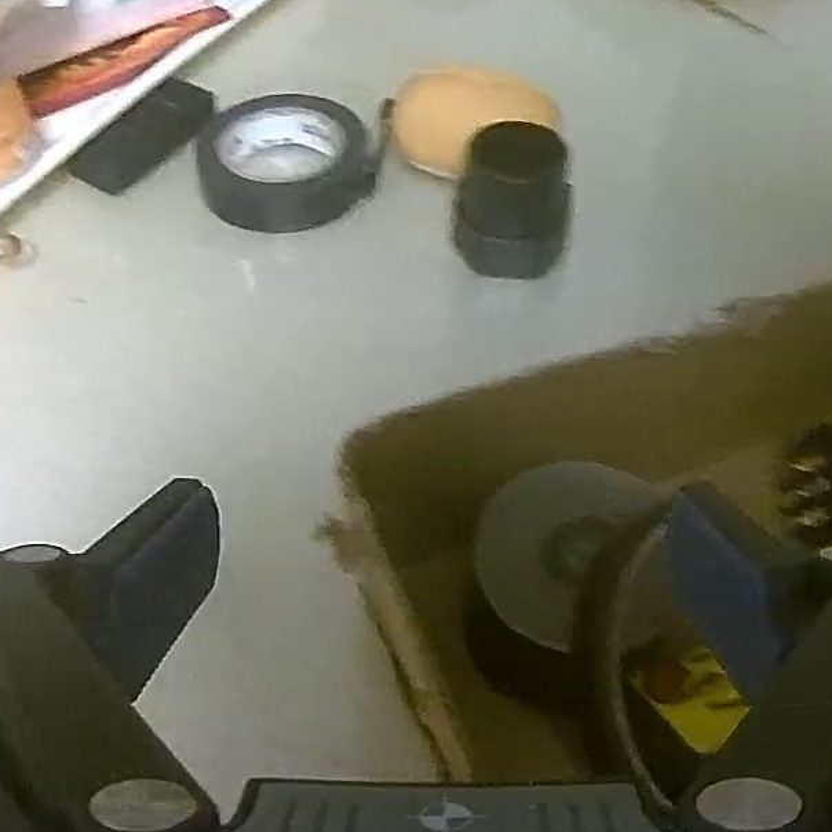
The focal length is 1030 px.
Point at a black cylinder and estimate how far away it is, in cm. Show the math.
Pixel: (513, 197)
Edges: (506, 278), (519, 122)
Size in the image = √((519 - 506)² + (278 - 122)²) = 157 px
Real size ≈ 6.0 cm
Depth = focal length × real size / size in the image = 1030 × 6.0 / 157 = 39.4 cm
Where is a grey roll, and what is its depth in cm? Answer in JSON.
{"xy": [554, 539], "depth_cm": 25.9}
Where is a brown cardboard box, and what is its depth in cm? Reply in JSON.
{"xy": [728, 332], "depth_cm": 28.3}
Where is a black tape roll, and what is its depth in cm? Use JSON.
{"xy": [287, 160], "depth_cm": 44.5}
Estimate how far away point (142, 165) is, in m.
0.430
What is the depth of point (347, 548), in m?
0.231
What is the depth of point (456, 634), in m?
0.277
